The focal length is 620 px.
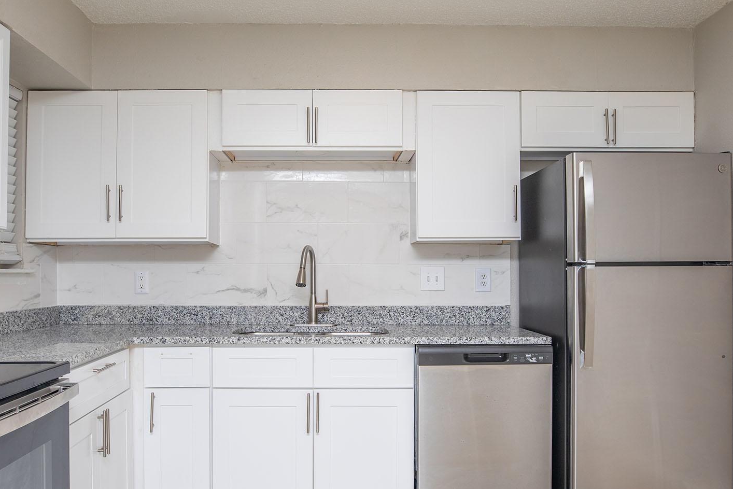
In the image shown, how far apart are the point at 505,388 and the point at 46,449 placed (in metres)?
1.76

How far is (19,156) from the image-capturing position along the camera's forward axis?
2.87 meters

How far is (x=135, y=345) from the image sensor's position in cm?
262

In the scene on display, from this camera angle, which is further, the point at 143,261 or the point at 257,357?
the point at 143,261

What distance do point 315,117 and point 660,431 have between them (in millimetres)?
2030

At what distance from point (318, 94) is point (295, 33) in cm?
31

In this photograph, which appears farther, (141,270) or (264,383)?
(141,270)

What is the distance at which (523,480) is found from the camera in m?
2.60

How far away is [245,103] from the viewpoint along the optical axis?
294 cm

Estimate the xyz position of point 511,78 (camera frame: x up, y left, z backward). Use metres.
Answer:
(0.79, -0.69, -3.03)

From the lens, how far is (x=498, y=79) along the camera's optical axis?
3021mm

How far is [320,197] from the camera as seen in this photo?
3.23 meters

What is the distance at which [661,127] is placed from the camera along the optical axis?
10.1 feet

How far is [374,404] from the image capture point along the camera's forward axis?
2645mm

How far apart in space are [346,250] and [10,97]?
1.71 m

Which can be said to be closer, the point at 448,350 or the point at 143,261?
the point at 448,350

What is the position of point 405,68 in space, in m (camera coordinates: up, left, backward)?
(0.83, -0.18, -3.00)

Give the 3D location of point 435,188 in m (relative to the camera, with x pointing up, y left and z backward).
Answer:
(0.26, -0.33, -2.96)

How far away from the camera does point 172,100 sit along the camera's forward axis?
2932 mm

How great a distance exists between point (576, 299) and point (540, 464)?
2.40 ft

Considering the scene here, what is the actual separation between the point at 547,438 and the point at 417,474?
578 mm
